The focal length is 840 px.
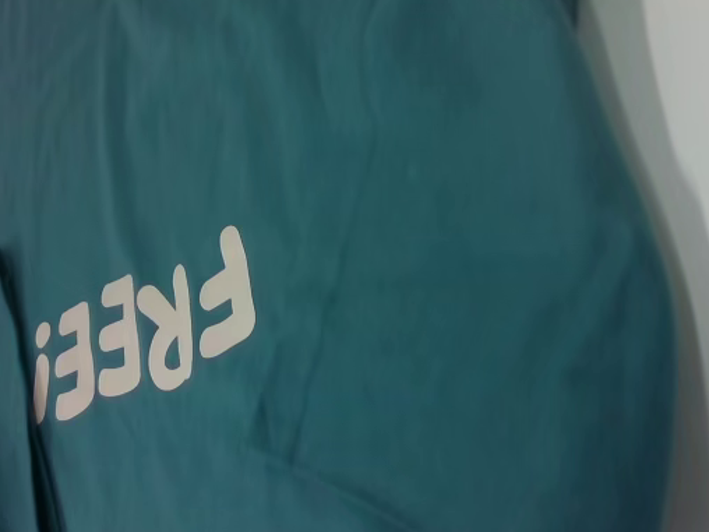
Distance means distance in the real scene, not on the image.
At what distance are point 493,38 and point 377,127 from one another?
0.163 feet

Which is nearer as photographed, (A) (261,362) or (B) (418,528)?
(B) (418,528)

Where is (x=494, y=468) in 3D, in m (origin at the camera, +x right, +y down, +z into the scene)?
(0.038, 0.055, 0.232)

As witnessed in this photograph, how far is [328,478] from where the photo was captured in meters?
0.275

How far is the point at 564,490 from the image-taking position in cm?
21.3

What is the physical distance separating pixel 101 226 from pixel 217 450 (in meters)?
0.142

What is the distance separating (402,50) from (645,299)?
12.0cm

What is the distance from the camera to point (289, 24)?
326 mm

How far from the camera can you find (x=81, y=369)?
39.7 centimetres

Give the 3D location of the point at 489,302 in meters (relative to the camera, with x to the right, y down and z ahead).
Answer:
(0.038, 0.010, 0.241)

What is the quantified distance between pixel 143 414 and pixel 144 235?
0.260 ft

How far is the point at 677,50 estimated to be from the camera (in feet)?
0.712

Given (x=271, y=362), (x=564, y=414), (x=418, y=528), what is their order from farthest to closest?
(x=271, y=362) → (x=418, y=528) → (x=564, y=414)

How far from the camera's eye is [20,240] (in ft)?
1.517

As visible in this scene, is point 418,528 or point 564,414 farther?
point 418,528

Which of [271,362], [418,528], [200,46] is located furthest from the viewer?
[200,46]

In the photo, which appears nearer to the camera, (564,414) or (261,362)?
(564,414)

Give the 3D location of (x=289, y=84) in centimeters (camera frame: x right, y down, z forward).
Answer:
(-2.5, -6.8, 32.0)

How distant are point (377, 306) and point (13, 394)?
253mm

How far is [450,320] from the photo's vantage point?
9.86 inches

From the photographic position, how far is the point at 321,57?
309 mm

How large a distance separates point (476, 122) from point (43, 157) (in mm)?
290

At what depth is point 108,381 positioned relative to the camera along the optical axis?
0.379 meters
